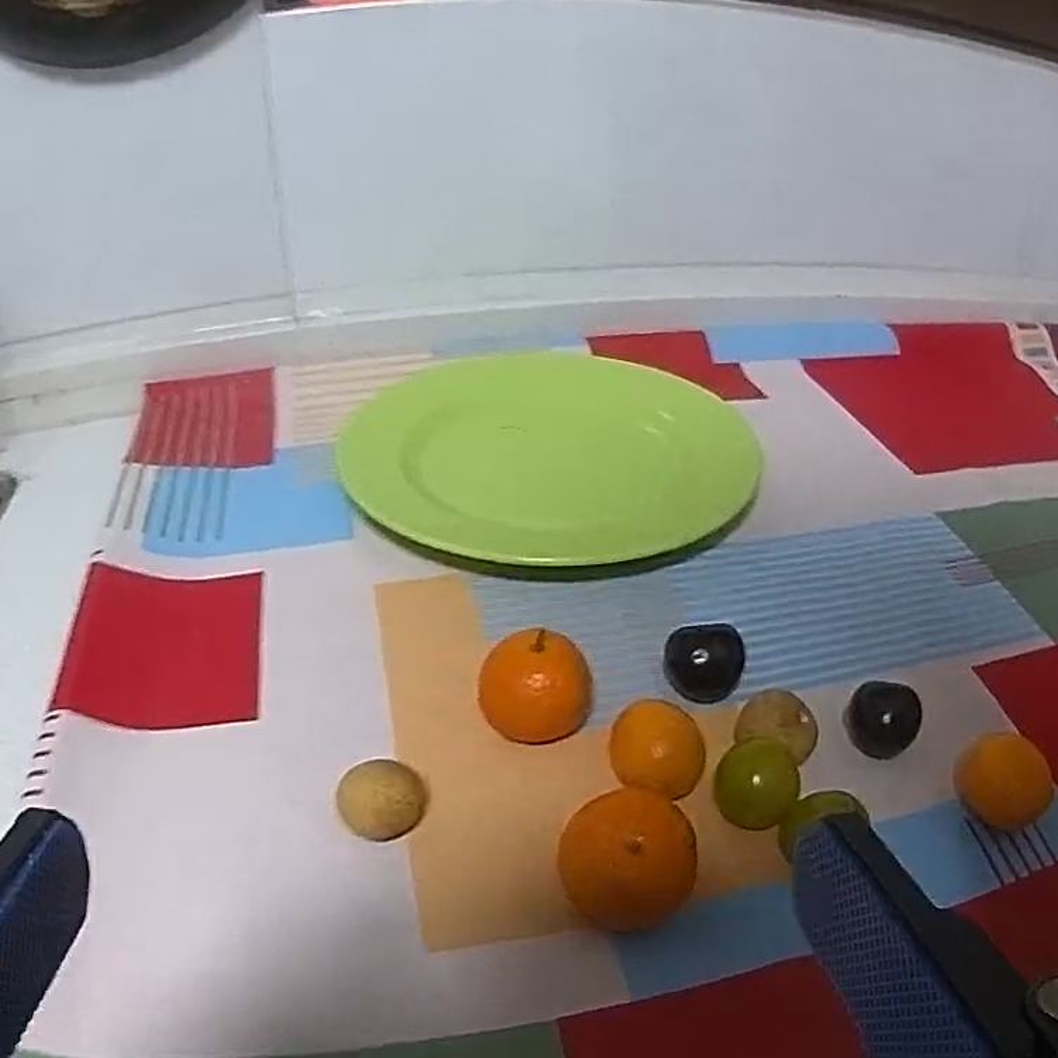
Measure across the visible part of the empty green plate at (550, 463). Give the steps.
True size: about 21.8 cm
Opposite edges: (334, 462), (764, 462)
Size in pixels = 764 - 334 = 430 px
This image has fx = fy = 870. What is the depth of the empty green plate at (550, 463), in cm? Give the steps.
Depth = focal length * true size / size in pixels = 870 * 21.8 / 430 = 44.1 cm
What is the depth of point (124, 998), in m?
0.223
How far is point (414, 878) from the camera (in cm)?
25.8
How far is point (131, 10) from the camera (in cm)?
38.1
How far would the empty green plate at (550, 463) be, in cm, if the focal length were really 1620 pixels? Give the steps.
Depth = focal length * true size / size in pixels = 1620 * 21.8 / 430 = 82.1 cm
